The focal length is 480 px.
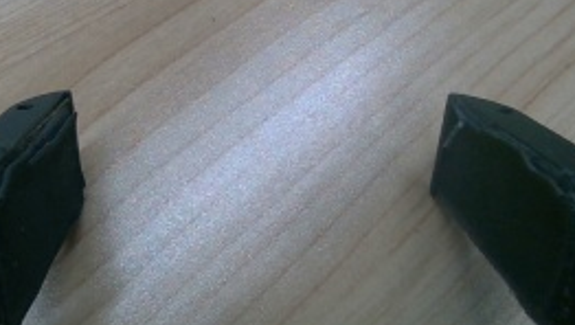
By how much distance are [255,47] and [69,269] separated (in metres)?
0.07

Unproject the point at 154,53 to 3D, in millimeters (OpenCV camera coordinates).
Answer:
(-33, -27, 115)

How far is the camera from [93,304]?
9.3cm

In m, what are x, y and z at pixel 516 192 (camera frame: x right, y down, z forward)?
(0.032, 0.004, 0.071)

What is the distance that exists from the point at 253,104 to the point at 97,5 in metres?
0.05

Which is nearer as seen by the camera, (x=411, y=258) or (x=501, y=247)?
(x=501, y=247)

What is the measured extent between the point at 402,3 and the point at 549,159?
7.6 centimetres

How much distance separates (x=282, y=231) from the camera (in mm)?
103

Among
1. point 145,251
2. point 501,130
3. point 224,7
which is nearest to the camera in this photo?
point 501,130

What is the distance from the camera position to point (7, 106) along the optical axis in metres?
0.10

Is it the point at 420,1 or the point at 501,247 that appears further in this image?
the point at 420,1

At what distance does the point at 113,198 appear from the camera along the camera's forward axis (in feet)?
0.33

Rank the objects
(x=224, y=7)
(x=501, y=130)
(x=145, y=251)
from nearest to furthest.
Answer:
(x=501, y=130)
(x=145, y=251)
(x=224, y=7)

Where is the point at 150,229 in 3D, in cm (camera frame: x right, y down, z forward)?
(-2.9, 1.4, 9.9)

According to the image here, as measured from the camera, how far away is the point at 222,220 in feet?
0.34

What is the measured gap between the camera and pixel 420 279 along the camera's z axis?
104 mm

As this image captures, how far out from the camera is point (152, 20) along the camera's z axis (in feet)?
0.39

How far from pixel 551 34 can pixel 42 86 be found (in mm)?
131

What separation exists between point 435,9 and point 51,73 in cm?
10.1

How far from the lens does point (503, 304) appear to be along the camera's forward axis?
0.343ft

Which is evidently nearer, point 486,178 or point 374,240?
point 486,178

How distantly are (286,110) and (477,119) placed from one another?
47 mm

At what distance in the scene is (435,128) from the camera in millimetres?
118
